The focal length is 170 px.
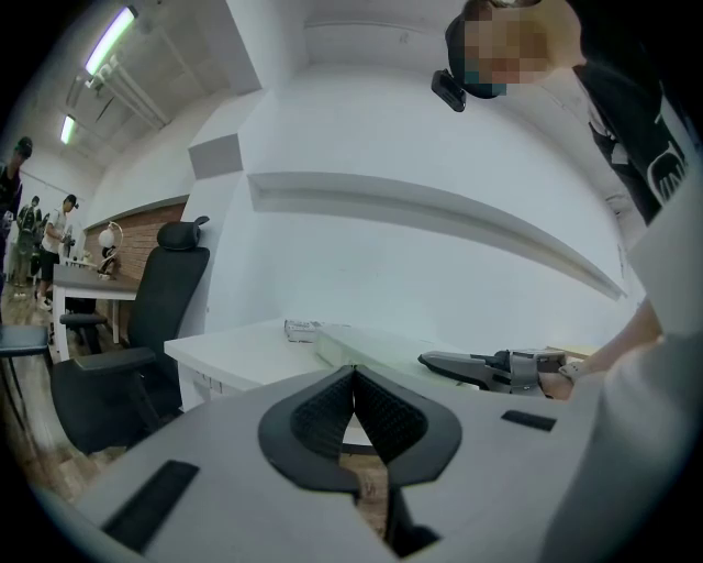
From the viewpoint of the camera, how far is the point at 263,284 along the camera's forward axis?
830mm

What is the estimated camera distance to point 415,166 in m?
0.704

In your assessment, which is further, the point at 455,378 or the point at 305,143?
the point at 305,143

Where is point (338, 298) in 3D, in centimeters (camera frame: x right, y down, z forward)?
(-6.7, 8.6, 81.6)

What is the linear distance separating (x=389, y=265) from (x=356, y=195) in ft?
1.416

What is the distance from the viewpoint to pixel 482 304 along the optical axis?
79.5 cm

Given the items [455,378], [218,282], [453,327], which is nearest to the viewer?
[455,378]

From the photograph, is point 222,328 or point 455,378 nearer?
point 455,378

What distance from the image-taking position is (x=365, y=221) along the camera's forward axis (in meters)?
0.845

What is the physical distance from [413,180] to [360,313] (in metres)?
0.698

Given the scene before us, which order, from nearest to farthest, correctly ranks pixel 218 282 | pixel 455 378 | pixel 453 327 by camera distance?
pixel 455 378
pixel 218 282
pixel 453 327

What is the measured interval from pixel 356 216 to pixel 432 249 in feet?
1.448

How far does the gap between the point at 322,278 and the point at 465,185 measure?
2.928 feet

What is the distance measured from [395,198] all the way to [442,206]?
0.263 meters

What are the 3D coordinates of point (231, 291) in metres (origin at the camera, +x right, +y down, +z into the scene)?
(-0.653, 0.058, 0.779)

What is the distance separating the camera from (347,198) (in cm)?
85.9

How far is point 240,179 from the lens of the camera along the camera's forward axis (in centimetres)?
69.9

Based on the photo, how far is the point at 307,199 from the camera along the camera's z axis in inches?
34.01

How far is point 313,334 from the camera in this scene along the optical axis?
0.461 m

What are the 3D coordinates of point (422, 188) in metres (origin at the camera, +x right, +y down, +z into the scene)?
(0.342, -0.454, 0.714)

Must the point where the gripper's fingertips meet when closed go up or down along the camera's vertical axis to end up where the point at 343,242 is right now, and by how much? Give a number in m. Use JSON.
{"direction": "up", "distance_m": 0.254}

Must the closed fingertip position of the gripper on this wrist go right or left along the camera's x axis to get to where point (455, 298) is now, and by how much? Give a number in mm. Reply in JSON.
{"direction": "right", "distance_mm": 543}

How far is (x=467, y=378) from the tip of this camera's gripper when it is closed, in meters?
0.154

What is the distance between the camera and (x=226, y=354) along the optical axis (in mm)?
278

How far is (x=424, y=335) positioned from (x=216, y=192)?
4.432 feet

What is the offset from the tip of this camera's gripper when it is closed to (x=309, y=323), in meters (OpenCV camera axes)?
(-0.166, 0.103, 0.477)
